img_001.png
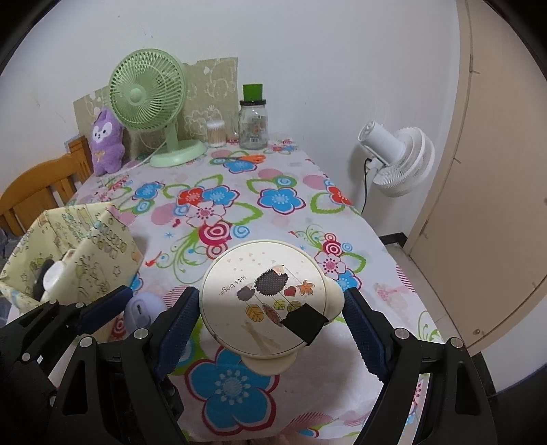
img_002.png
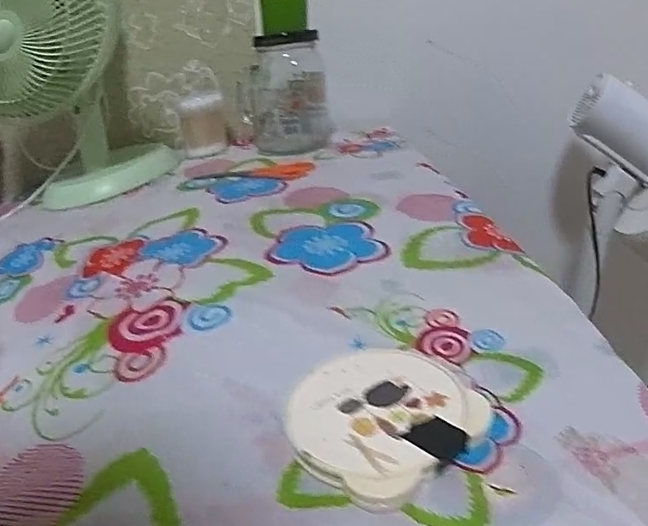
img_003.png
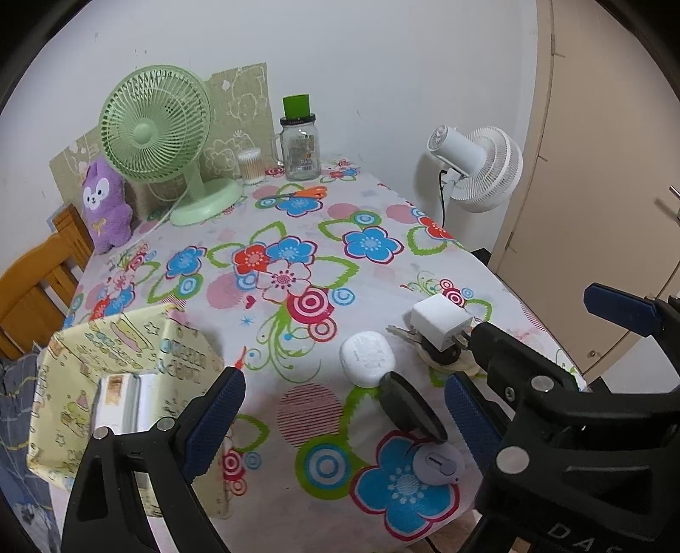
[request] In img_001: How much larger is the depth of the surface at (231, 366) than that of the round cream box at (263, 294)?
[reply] 52 millimetres.
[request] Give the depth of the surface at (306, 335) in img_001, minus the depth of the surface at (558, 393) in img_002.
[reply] -111 millimetres.
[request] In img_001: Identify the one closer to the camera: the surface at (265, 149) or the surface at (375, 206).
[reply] The surface at (265, 149).
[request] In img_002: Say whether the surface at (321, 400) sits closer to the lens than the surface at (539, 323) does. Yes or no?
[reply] Yes.
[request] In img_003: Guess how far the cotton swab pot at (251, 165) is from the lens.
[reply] 495 millimetres.
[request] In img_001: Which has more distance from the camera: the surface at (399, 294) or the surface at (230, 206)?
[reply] The surface at (230, 206).
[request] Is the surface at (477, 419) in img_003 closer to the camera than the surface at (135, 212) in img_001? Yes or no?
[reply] Yes.
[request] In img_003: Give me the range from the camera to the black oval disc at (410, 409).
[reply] 170 millimetres.
